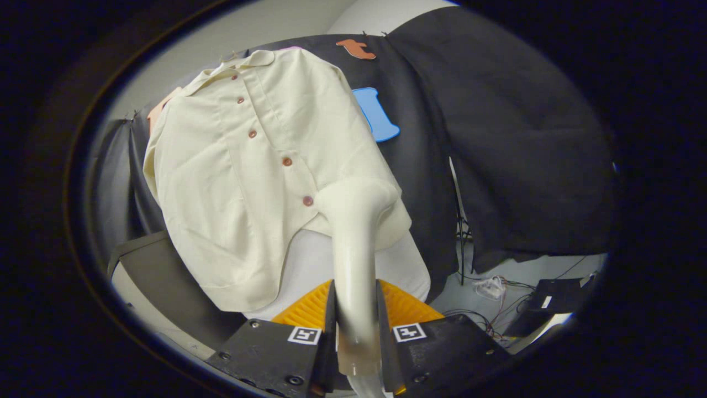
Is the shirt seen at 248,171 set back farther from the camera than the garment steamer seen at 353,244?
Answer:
yes
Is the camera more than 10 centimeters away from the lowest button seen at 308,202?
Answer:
yes
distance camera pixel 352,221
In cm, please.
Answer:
The camera is 15.0 centimeters from pixel 352,221.
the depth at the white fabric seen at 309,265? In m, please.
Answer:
Around 0.255 meters.
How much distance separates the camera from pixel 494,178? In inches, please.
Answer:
Maybe 28.5 inches.
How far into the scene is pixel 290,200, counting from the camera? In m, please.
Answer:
The depth is 0.254 meters.
